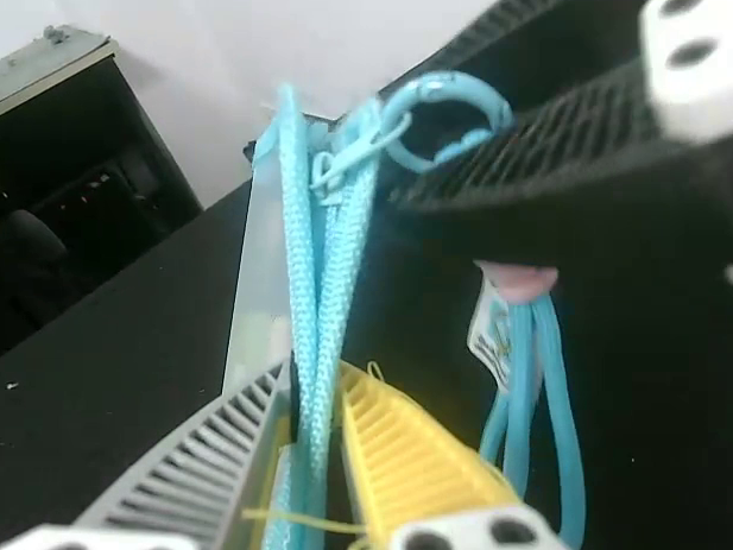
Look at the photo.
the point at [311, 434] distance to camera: 11.3 centimetres
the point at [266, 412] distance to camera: 10.0 centimetres
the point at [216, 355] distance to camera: 31.8 centimetres
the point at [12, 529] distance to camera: 28.4 centimetres
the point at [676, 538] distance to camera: 19.9 centimetres
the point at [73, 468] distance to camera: 29.7 centimetres
